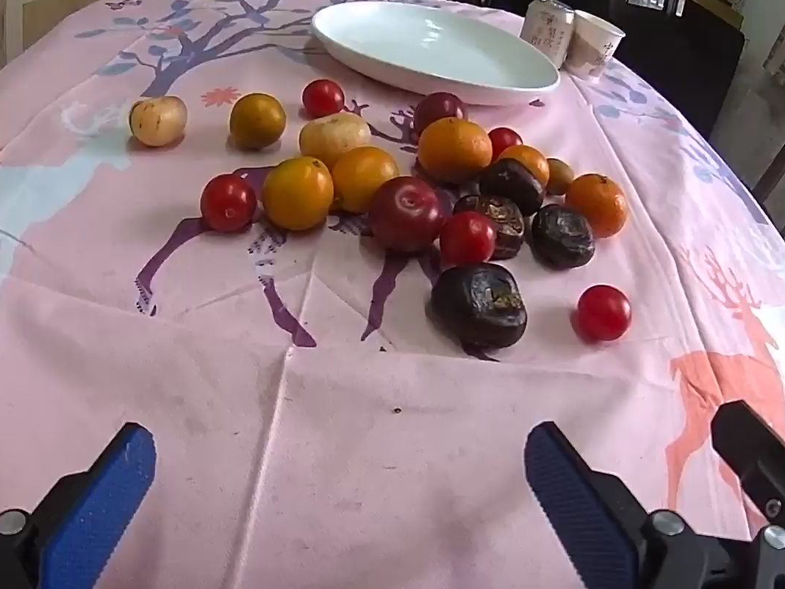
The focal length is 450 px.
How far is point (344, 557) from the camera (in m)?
0.140
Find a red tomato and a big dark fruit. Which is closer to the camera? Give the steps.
Red tomato: pixel (228, 197), depth: about 21.9 cm
Big dark fruit: pixel (478, 304), depth: about 19.4 cm
Comparison: 19.4 < 21.9
Answer: big dark fruit
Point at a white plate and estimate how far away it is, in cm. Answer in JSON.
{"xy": [412, 48], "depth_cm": 43.0}
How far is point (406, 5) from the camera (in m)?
0.464
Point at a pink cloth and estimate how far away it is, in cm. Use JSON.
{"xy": [339, 579], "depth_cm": 13.5}
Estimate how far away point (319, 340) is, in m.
0.199
